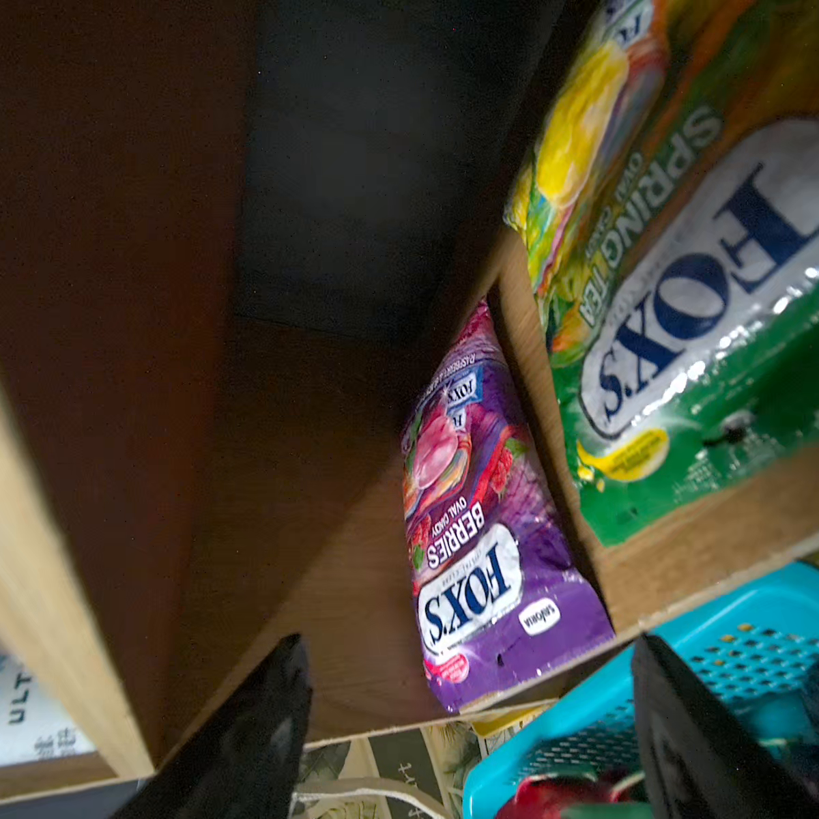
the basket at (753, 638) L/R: right
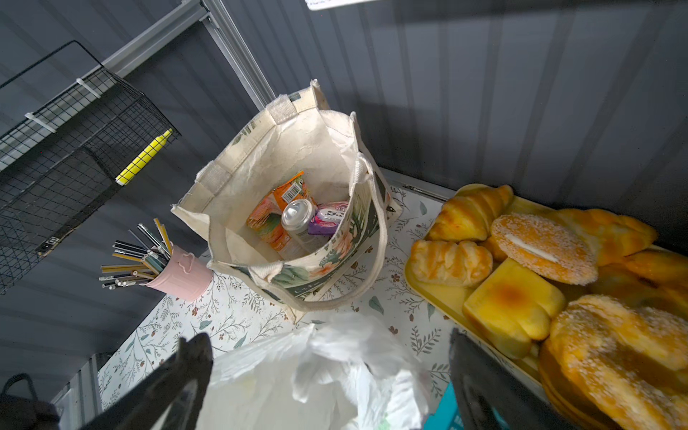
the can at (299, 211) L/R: left
